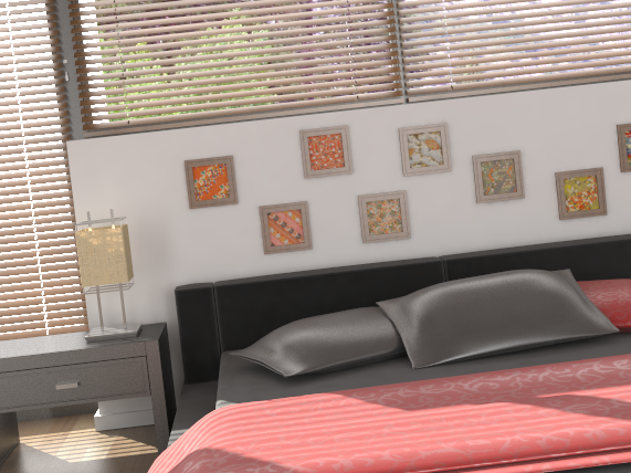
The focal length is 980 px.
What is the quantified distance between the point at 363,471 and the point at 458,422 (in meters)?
0.36

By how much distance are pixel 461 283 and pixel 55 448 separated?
1.72m

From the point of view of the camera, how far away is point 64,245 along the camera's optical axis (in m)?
4.32

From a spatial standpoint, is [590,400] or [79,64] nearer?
[590,400]

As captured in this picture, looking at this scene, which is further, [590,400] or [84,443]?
[84,443]

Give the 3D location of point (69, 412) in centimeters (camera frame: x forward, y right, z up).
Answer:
(435, -110, -78)

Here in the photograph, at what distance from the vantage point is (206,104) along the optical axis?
427cm

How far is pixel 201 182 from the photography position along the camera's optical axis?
400cm

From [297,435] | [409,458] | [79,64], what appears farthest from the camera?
[79,64]

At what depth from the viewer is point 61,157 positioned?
4.29m

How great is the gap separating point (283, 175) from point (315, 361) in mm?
1044

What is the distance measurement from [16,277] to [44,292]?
14cm

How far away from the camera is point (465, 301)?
3.37 m

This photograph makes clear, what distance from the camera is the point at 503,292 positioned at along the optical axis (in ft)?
11.1

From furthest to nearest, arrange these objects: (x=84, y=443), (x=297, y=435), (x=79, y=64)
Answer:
(x=79, y=64), (x=84, y=443), (x=297, y=435)

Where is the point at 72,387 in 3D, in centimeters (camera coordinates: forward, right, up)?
(358, -89, -55)

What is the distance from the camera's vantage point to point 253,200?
403 centimetres

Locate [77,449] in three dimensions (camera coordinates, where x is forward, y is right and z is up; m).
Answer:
(3.81, -0.92, -0.83)

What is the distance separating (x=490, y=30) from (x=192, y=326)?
1.87 meters

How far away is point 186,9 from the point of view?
4.22m

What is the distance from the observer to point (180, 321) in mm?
3859

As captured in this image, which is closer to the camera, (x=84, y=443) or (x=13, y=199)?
(x=84, y=443)

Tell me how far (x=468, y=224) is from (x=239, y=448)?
199 cm
